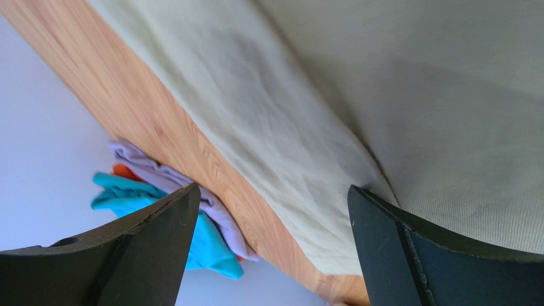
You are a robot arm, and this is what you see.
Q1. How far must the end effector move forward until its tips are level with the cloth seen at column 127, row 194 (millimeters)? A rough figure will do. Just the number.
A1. 131

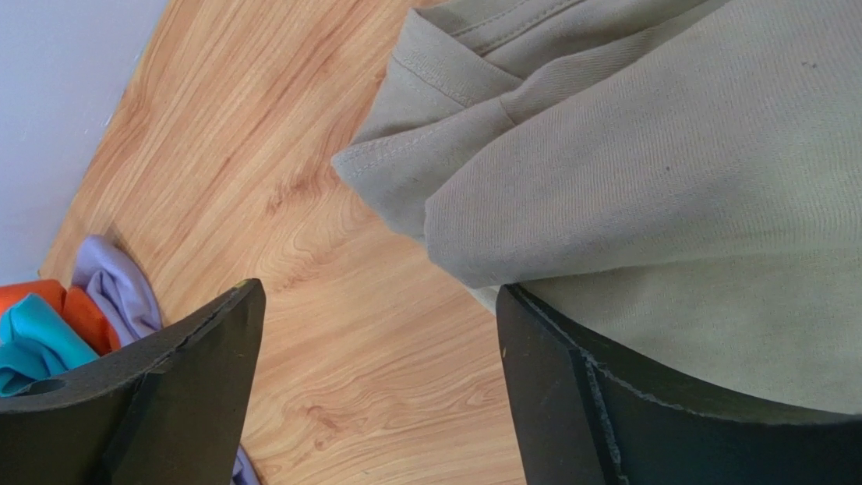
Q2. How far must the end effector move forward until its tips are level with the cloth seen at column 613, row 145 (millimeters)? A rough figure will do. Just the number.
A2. 15

